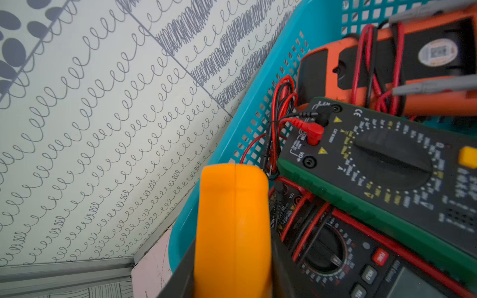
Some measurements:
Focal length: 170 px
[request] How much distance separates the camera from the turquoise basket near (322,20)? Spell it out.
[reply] twenty-two centimetres
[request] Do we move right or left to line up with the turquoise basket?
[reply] right
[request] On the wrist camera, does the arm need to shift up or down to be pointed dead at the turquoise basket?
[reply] up
